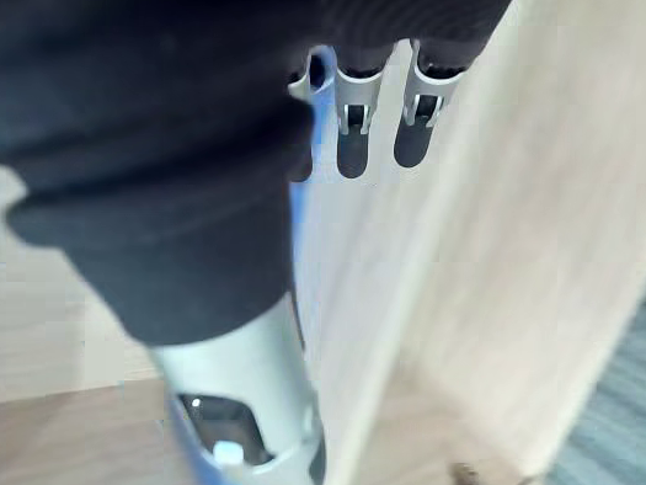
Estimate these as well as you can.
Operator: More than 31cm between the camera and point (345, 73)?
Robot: No.
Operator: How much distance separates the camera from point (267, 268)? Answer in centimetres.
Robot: Approximately 6.4cm.
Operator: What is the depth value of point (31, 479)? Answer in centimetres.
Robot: The camera is 33.5cm from point (31, 479).
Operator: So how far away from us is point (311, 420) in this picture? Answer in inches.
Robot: 3.3in.
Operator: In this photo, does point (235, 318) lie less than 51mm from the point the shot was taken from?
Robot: No.
